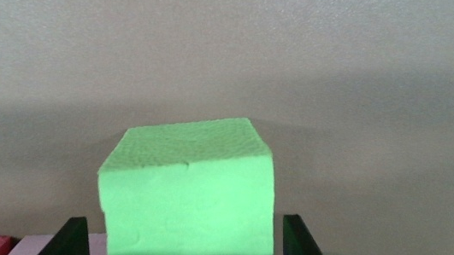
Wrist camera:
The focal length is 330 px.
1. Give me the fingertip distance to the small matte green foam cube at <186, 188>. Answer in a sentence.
The small matte green foam cube at <186, 188> lies roughly 63 mm from the fingertips.
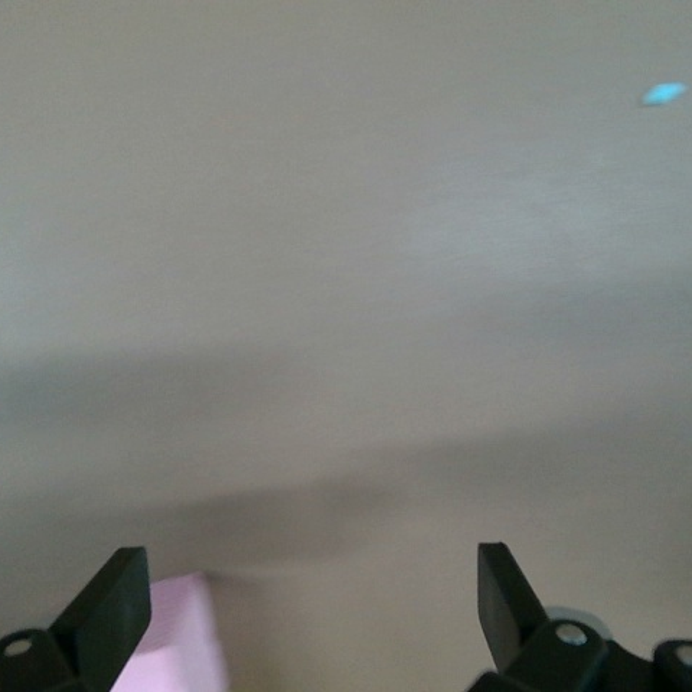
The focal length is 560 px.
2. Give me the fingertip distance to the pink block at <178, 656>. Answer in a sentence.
The pink block at <178, 656> lies roughly 94 mm from the fingertips.
